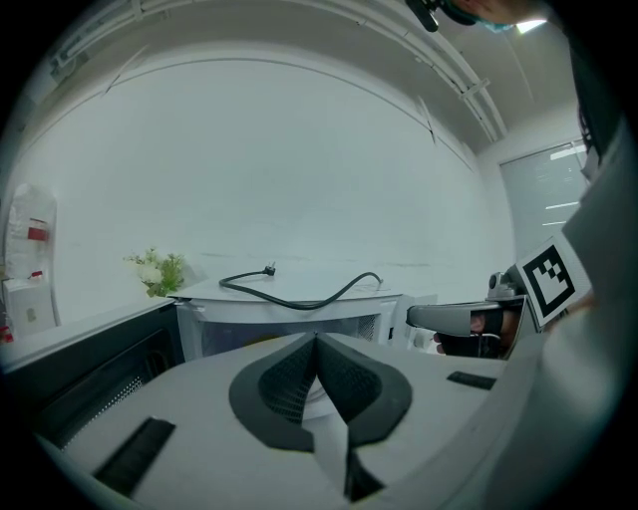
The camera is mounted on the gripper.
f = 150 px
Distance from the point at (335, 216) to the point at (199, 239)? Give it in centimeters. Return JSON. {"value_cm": 50.1}
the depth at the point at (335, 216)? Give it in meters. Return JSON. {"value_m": 0.586}
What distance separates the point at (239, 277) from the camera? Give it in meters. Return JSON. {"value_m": 0.440}
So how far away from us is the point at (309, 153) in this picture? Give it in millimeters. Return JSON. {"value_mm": 561}
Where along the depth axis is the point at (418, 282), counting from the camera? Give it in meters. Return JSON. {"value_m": 0.742}
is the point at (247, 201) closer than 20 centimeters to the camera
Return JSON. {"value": false}
